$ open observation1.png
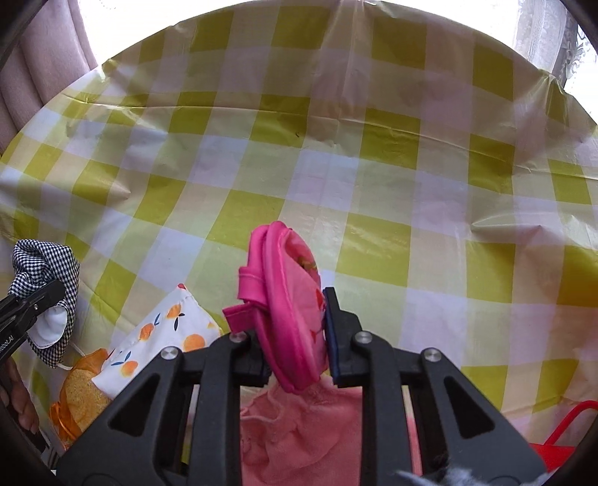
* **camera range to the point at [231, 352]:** 7.0 cm
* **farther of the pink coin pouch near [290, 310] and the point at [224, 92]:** The point at [224, 92]
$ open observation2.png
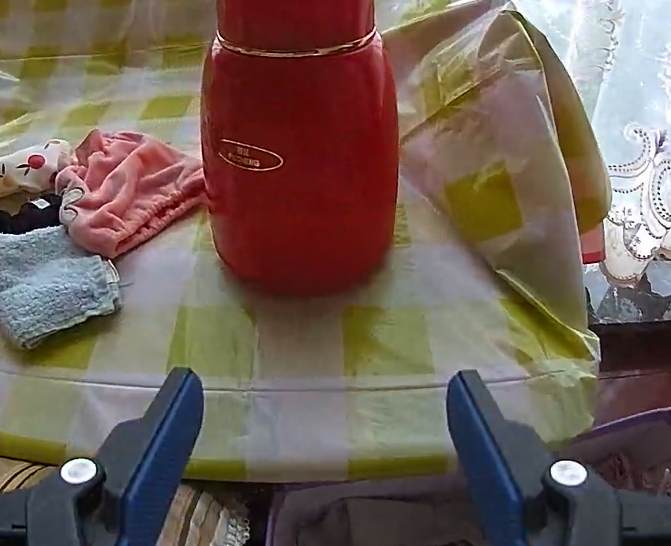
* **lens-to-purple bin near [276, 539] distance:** 26.0 cm
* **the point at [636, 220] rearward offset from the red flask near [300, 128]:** 59.3 cm
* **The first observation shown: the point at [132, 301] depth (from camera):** 16.0 cm
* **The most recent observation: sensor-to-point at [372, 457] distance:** 26.0 cm
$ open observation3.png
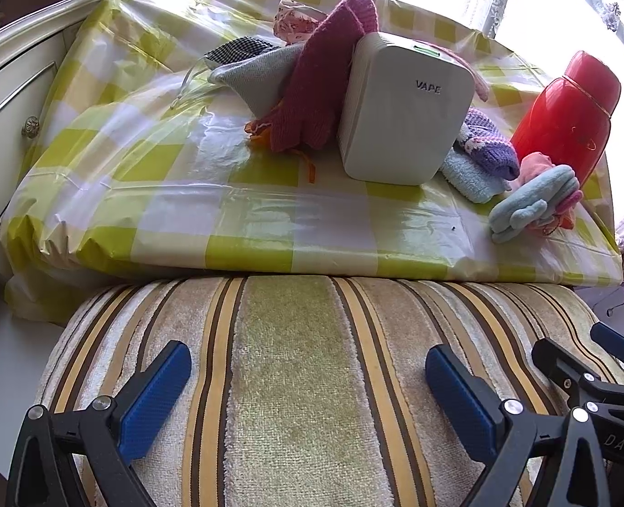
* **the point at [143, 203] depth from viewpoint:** 18.8 cm
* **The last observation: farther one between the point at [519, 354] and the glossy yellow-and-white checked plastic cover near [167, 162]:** The glossy yellow-and-white checked plastic cover near [167, 162]
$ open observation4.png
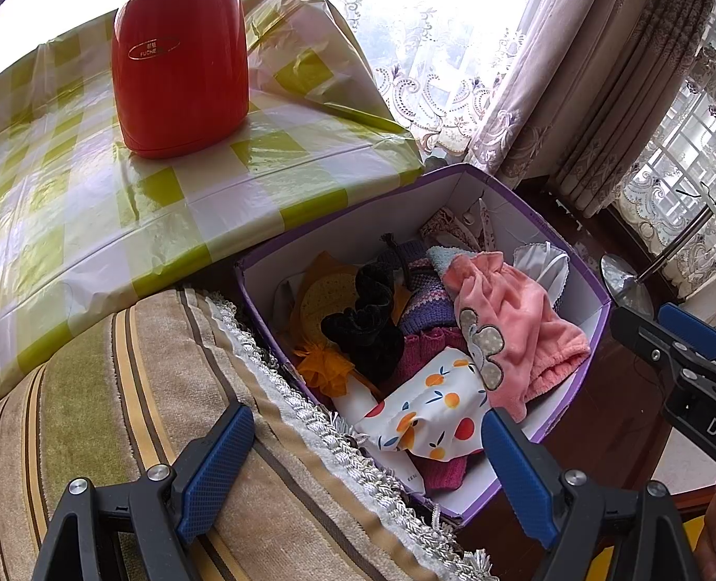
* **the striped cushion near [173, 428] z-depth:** 9.2 cm
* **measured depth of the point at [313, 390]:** 23.9 cm
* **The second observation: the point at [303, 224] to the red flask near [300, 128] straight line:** 6.1 cm
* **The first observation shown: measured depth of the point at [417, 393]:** 5.6 cm
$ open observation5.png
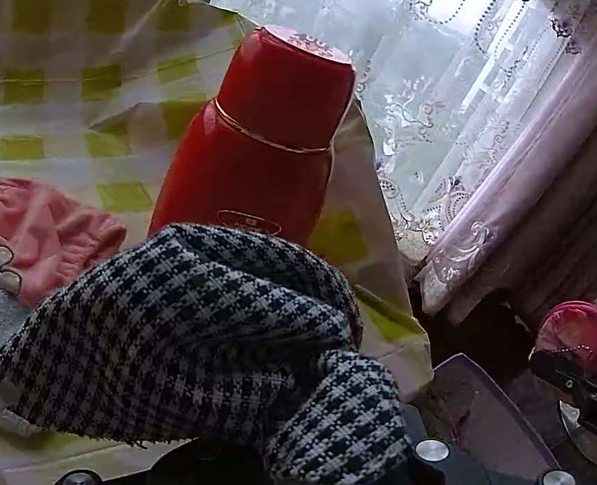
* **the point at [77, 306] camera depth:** 7.6 cm
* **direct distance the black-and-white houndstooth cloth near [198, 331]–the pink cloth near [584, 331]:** 24.3 cm
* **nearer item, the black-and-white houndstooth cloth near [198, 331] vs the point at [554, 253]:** The black-and-white houndstooth cloth near [198, 331]
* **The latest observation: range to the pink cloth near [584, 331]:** 21.6 cm
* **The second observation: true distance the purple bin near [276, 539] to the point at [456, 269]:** 22.7 cm
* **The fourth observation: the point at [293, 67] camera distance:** 30.5 cm
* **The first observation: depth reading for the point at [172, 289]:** 16.7 cm
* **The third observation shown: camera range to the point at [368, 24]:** 16.0 cm
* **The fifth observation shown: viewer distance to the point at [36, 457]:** 21.0 cm
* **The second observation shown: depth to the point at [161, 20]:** 57.7 cm
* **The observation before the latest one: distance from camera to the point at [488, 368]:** 23.7 cm
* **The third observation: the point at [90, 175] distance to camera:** 19.3 cm
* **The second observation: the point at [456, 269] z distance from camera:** 35.7 cm
